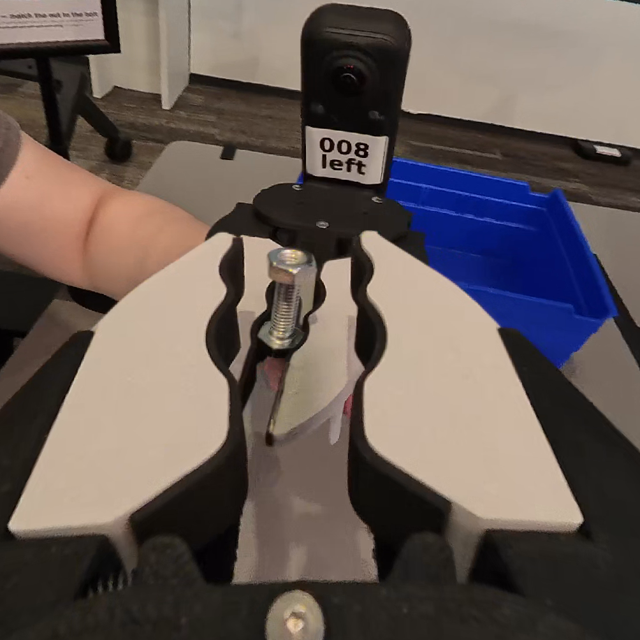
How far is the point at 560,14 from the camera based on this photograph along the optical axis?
2475 mm

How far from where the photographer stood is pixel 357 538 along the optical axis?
14.41 inches

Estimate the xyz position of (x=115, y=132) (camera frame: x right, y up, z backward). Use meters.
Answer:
(-0.817, 0.752, -1.935)

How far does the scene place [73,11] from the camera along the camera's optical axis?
775mm

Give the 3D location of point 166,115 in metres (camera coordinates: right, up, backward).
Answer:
(-0.776, 1.039, -2.451)

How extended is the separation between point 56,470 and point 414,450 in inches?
1.94

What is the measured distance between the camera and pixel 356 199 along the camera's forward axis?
9.62 inches

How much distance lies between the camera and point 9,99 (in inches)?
90.74

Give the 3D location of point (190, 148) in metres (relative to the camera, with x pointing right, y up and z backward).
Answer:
(-0.194, 0.258, -0.730)

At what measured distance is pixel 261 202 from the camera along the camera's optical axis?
233mm

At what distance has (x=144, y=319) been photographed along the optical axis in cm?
9.7

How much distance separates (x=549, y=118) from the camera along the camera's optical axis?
111.78 inches

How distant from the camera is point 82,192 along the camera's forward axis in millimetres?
409
